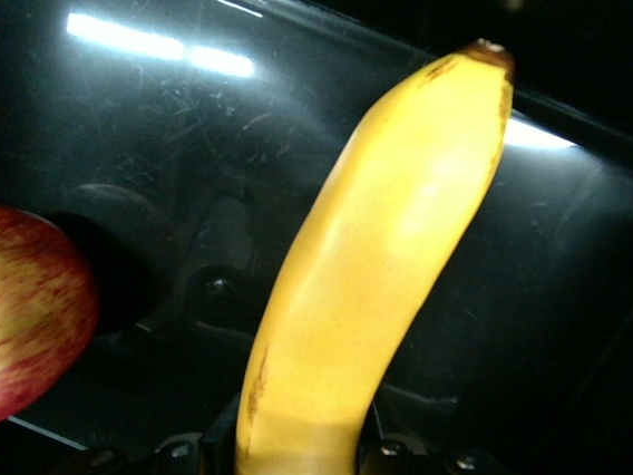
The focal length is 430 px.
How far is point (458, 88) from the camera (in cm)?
10.1
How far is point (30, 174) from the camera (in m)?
0.175
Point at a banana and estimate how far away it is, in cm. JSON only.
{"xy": [406, 186], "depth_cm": 10.4}
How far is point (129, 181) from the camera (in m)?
0.170
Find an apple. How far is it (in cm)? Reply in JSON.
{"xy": [33, 303], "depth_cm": 13.5}
